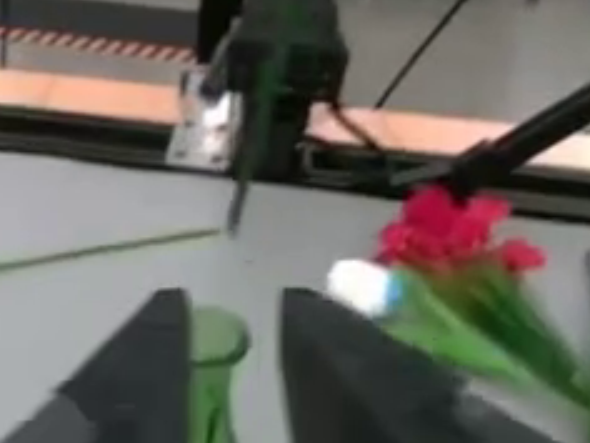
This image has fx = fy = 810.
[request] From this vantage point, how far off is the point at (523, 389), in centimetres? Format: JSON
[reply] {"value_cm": 52.7}
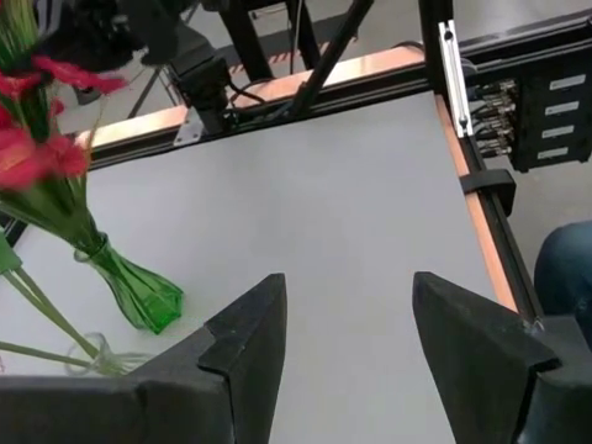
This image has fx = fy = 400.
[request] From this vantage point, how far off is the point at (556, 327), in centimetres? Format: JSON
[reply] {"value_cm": 28.2}
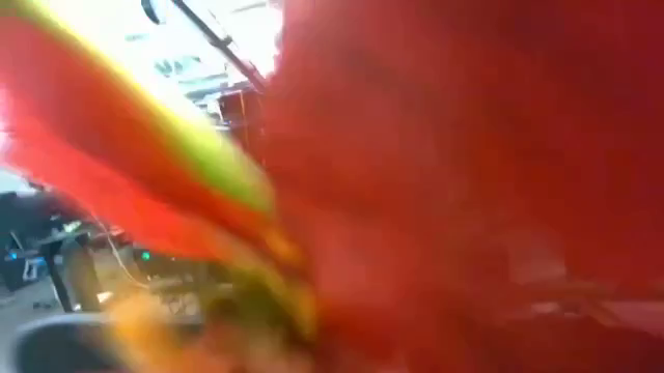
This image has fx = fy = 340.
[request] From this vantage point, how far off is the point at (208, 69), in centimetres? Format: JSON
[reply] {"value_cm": 225.3}
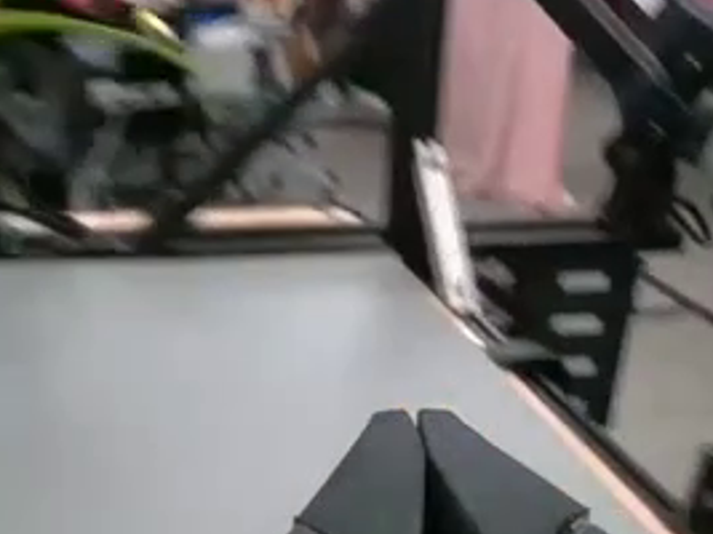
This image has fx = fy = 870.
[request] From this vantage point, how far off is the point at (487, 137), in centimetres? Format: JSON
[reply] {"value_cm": 470.8}
